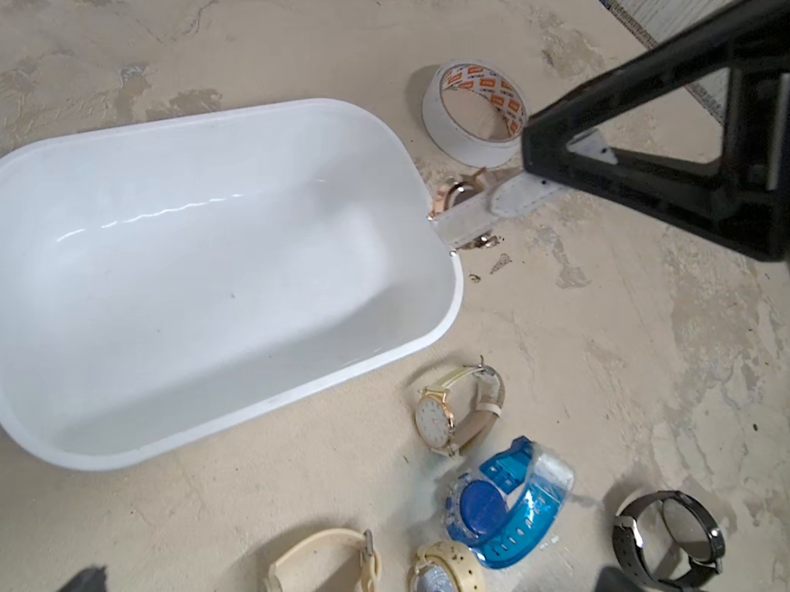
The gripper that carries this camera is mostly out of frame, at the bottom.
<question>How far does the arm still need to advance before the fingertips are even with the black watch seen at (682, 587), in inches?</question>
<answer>5.4 in.</answer>
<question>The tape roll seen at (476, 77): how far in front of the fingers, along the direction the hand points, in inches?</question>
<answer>16.2 in.</answer>
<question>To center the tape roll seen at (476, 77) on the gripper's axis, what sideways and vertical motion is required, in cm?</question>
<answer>Right: 10.7 cm and up: 5.2 cm.</answer>
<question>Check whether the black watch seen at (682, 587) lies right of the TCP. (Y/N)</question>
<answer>Y.</answer>
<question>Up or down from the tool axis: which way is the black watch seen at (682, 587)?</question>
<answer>Down.</answer>
